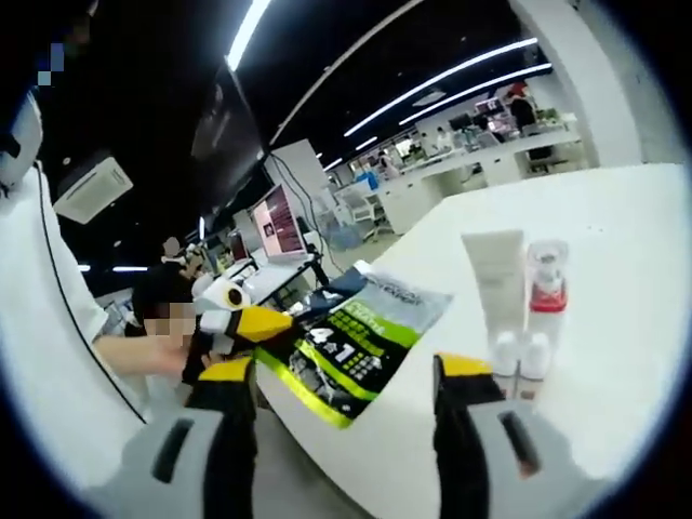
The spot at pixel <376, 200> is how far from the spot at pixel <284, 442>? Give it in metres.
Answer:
about 3.553 metres
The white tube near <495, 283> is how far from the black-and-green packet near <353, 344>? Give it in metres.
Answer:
about 0.138 metres
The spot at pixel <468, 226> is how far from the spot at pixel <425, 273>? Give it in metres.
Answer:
about 0.265 metres
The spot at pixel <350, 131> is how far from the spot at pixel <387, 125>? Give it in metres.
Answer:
about 0.887 metres
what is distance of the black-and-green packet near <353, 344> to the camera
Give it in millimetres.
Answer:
about 144 millimetres
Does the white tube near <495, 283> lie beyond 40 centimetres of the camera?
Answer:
no
